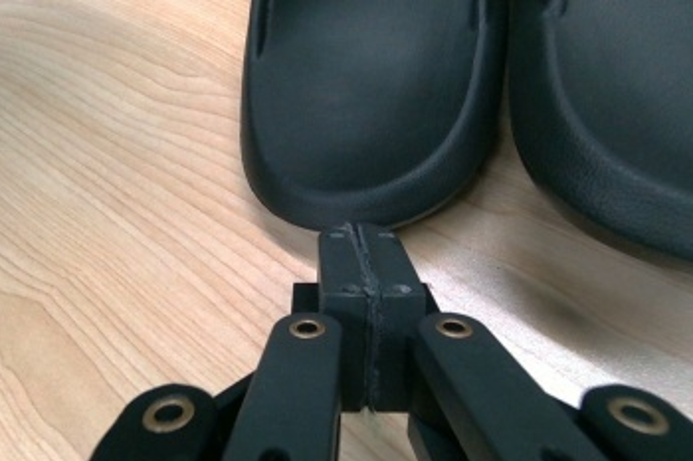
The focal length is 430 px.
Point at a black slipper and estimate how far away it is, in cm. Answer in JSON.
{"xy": [371, 82], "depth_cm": 13.8}
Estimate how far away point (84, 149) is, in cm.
20.3
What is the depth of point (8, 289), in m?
0.171
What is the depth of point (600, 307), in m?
0.118
